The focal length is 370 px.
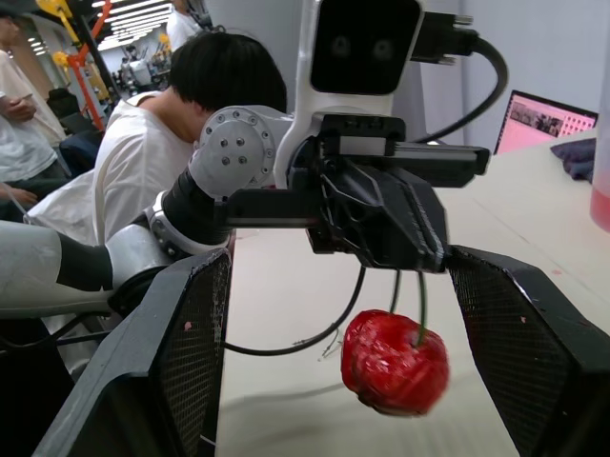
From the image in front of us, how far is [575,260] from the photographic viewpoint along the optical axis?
40.9cm

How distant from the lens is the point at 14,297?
0.826 ft

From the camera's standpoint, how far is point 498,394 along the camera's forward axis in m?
0.08

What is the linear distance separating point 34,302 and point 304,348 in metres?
0.24

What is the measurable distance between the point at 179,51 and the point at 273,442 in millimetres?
660

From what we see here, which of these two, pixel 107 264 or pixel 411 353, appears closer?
pixel 411 353

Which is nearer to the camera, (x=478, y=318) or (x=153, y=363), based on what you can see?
(x=153, y=363)

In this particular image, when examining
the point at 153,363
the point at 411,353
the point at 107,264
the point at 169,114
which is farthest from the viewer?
the point at 169,114

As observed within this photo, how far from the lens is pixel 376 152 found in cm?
15.4

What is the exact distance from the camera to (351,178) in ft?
0.44

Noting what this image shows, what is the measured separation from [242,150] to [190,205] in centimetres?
6.6

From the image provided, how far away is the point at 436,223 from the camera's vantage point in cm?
9.2

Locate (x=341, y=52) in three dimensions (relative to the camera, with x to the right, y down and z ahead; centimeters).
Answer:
(1.4, -7.1, 15.2)

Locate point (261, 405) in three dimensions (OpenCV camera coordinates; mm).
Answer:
(-42, 164, 345)

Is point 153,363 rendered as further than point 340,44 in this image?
No

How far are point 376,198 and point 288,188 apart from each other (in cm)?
7.3

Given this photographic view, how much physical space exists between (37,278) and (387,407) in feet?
0.86

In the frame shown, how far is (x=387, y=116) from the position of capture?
155mm

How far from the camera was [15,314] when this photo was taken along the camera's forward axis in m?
0.26

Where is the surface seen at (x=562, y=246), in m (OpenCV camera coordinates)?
(0.300, 0.021, 0.434)

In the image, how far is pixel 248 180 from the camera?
256mm

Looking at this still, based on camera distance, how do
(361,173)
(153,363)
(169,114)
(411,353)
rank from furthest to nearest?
(169,114)
(361,173)
(411,353)
(153,363)

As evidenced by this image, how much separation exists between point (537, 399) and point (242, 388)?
343mm
